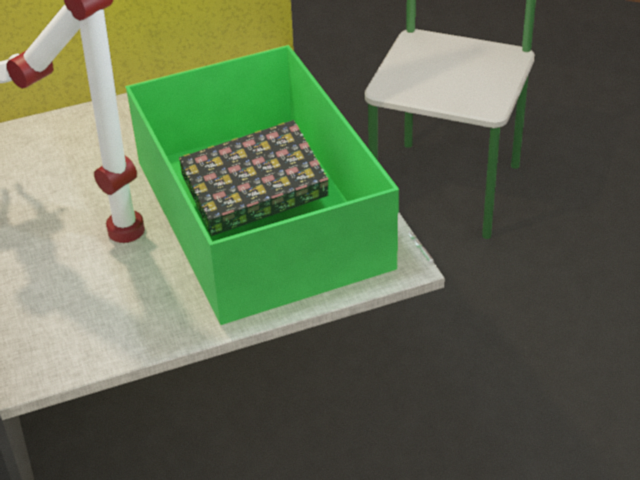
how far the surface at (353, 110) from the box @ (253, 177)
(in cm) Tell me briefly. 175 cm or so.
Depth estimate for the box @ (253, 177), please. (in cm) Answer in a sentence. I'd estimate 253 cm.
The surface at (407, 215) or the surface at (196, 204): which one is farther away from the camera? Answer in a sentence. The surface at (407, 215) sits farther back.
